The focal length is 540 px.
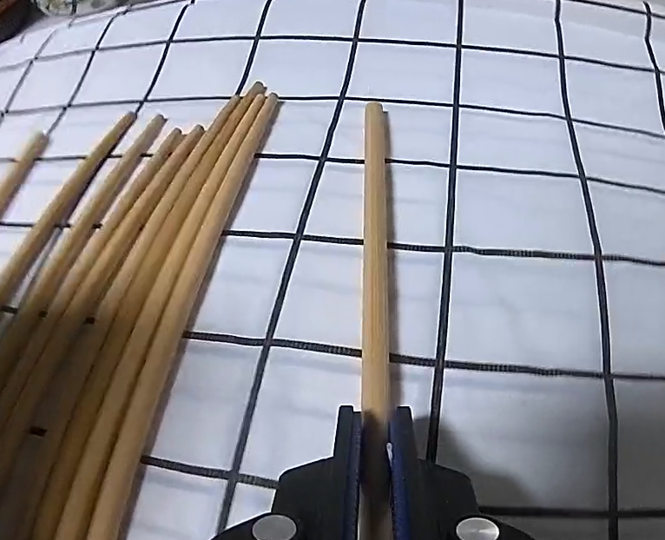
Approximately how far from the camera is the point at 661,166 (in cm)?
17.9

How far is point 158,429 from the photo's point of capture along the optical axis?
13.5cm

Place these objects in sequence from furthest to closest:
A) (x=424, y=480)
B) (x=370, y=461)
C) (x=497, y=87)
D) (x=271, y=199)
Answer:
1. (x=497, y=87)
2. (x=271, y=199)
3. (x=370, y=461)
4. (x=424, y=480)

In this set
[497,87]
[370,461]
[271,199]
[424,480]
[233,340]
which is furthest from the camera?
[497,87]

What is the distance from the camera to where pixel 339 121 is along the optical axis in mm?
208

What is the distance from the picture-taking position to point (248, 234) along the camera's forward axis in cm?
17.5

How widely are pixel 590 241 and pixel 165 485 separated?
0.15 m

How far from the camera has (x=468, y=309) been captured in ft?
0.49

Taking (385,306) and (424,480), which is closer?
(424,480)

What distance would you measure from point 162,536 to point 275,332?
0.06 m

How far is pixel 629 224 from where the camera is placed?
16.1 centimetres

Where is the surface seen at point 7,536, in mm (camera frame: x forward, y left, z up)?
(116, 93, -72)

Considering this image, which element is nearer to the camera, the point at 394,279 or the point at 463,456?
the point at 463,456

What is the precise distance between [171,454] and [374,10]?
0.21m

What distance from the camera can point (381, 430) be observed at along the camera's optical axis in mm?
127

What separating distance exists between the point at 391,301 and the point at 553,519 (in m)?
0.07

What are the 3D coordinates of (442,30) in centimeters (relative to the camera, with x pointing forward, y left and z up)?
(23.0, -4.9, 11.3)

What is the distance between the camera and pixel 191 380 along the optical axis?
0.14 meters

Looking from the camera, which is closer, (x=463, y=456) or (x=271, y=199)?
(x=463, y=456)

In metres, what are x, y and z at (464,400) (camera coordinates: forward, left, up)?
(0.133, -0.034, -0.034)

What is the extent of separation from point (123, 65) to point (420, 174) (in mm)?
170

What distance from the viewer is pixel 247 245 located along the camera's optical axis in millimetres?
172
